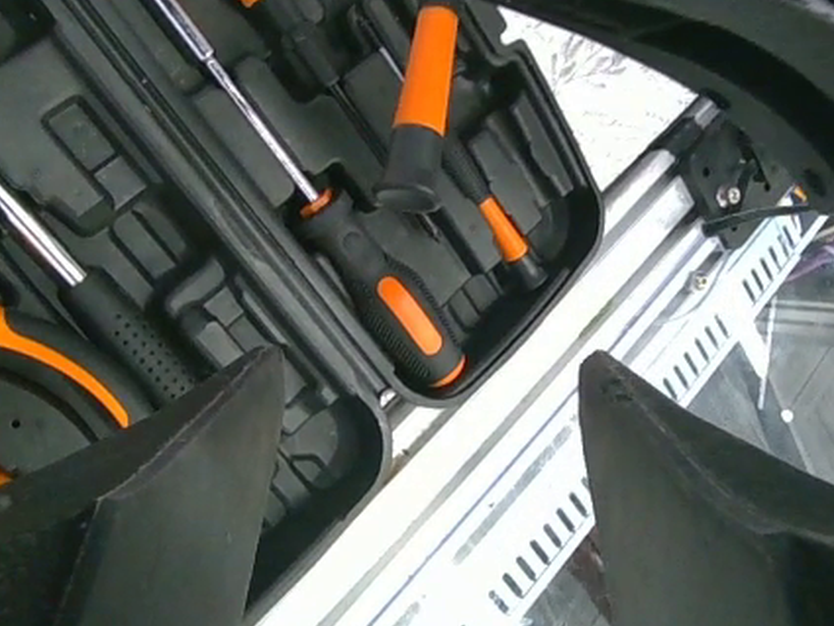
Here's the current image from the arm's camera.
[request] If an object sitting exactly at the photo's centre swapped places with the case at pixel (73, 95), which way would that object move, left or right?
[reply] left
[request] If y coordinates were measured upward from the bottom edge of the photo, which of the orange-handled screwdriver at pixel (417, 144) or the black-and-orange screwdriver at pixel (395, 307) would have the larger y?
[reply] the orange-handled screwdriver
